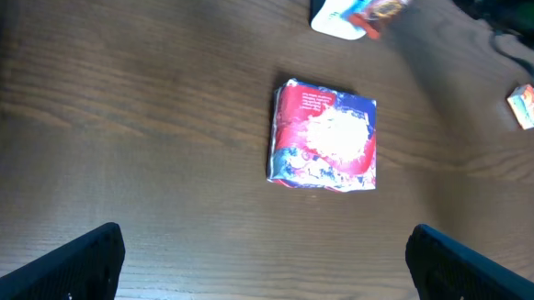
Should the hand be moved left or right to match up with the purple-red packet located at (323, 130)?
For the purple-red packet located at (323, 130), it's right.
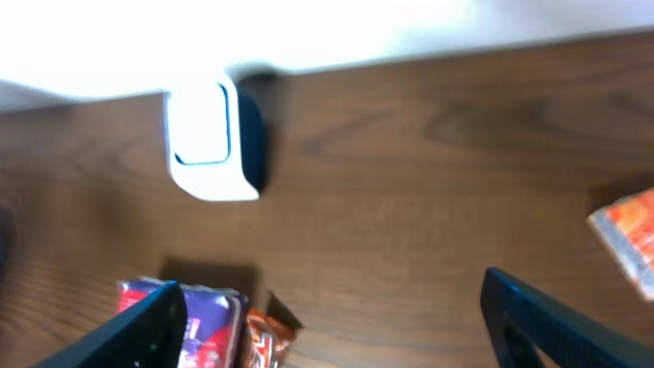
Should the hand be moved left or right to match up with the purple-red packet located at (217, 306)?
For the purple-red packet located at (217, 306), it's left.
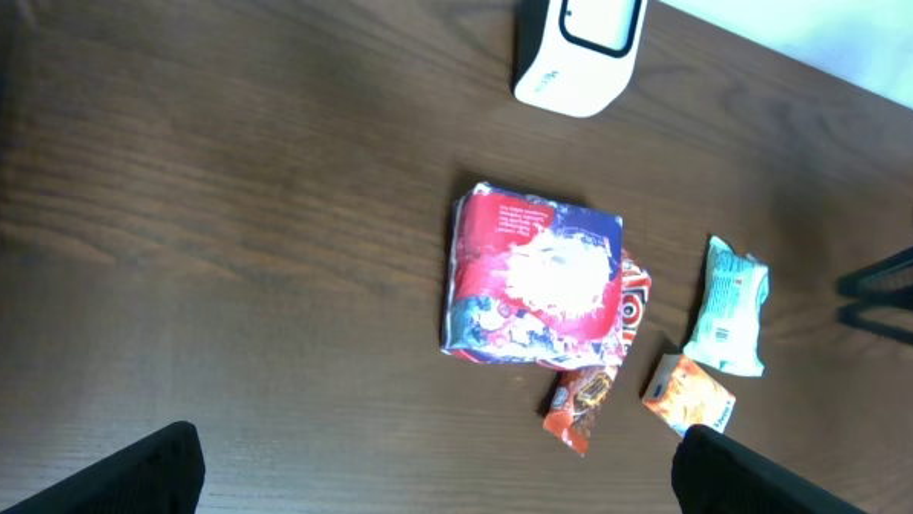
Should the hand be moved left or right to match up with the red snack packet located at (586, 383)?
For the red snack packet located at (586, 383), it's right.
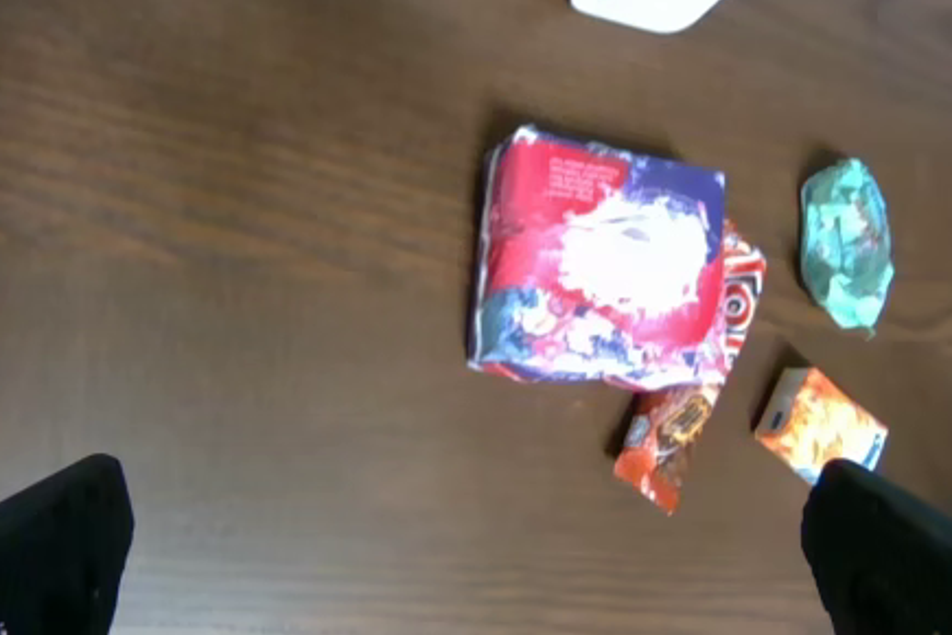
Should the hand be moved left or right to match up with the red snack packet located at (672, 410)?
For the red snack packet located at (672, 410), it's right.
